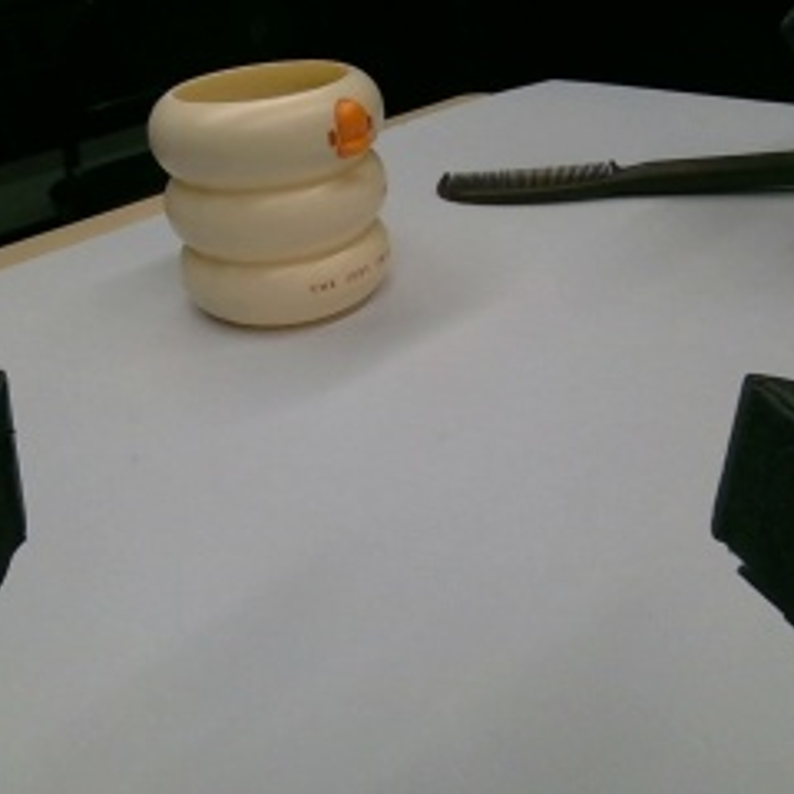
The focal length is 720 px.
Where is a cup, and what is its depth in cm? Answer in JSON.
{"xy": [266, 127], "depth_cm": 28.0}
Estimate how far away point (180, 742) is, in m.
0.172
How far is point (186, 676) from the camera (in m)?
0.187
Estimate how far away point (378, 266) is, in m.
0.335
